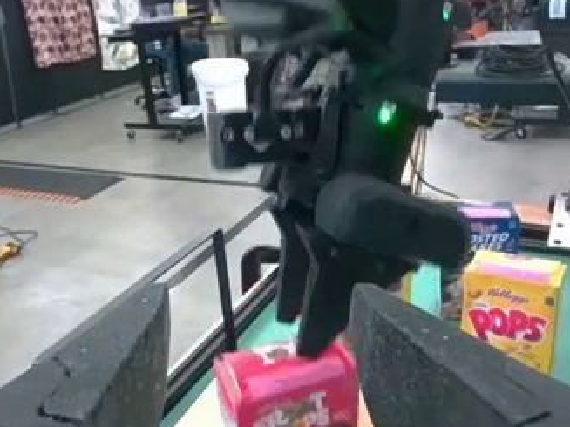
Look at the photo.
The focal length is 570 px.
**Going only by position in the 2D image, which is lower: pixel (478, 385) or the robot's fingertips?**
pixel (478, 385)

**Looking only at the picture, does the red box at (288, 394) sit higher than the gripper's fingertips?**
no

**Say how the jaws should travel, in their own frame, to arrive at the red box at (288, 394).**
right: 3.0 centimetres, then down: 13.6 centimetres, then forward: 14.8 centimetres

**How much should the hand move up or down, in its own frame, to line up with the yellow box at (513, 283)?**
down: 15.8 centimetres

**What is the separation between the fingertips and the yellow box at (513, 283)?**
42.3 centimetres

